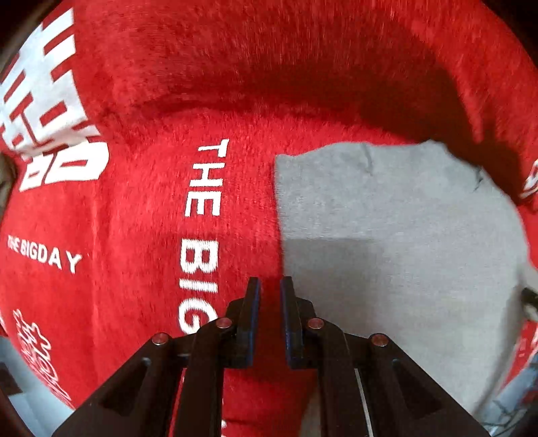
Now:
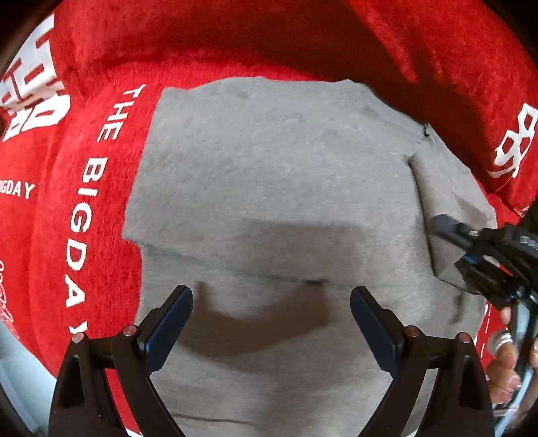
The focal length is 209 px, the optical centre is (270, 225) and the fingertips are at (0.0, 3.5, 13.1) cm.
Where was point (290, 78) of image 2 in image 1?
[386, 141]
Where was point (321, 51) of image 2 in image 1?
[415, 115]
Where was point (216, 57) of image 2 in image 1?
[313, 115]
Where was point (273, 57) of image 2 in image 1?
[373, 119]
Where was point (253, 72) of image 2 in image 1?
[352, 134]
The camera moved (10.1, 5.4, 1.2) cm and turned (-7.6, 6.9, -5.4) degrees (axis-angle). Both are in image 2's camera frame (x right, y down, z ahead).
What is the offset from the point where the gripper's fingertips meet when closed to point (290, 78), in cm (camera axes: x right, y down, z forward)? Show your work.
In image 1: (386, 141)
Lens distortion: too large to triangulate
Estimated depth ~ 19.8 cm
Right of the camera ~ 2.3 cm
Down from the camera ~ -17.2 cm
Offset = (right, down, depth) - fingertips = (2.3, -17.2, 19.8) - (0.0, 3.5, 13.1) = (2.3, -20.7, 6.7) cm
Between the fingers? no
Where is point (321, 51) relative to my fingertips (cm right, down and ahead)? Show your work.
In image 1: (415, 115)
Lens distortion: too large to triangulate
Estimated depth ~ 15.6 cm
Right of the camera ~ 5.4 cm
Down from the camera ~ -18.3 cm
Offset = (right, down, depth) - fingertips = (5.4, -18.3, 15.6) - (0.0, 3.5, 13.1) = (5.4, -21.8, 2.5) cm
Between the fingers? no
